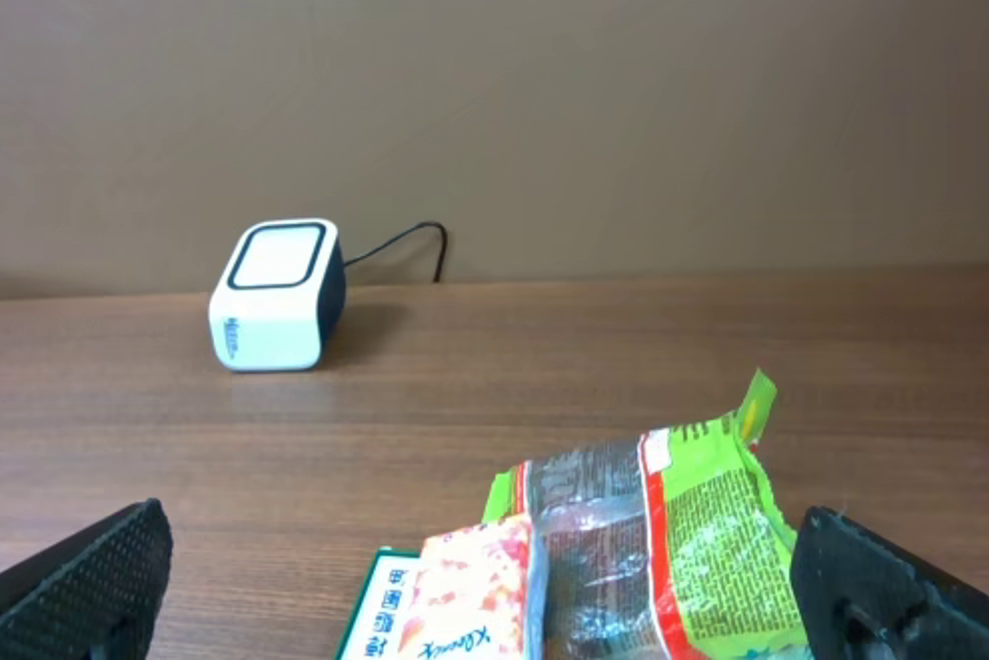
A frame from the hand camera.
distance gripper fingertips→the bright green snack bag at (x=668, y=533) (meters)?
0.190
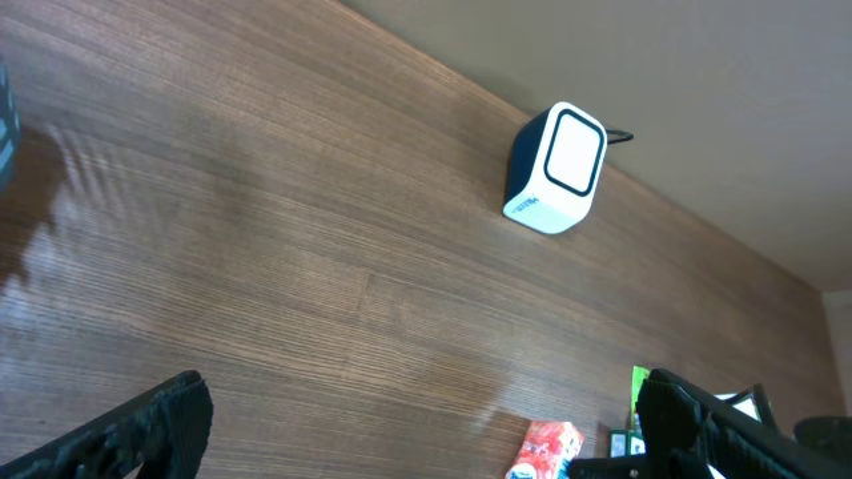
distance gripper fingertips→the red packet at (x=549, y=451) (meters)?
0.366
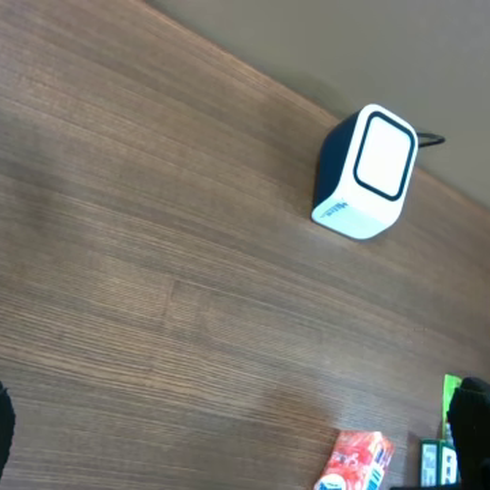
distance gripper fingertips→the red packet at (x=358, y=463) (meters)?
0.365
